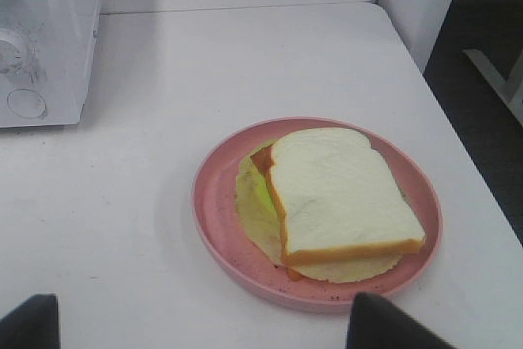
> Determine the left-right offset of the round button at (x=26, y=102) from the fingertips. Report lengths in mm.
Best guess: 167 millimeters left.
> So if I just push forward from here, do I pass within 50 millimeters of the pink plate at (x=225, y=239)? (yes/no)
No.
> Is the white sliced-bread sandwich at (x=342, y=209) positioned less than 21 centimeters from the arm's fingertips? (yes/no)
No.
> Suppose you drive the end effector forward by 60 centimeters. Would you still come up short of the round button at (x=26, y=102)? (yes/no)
No.
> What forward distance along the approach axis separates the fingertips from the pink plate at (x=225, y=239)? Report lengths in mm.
About 291 millimeters.
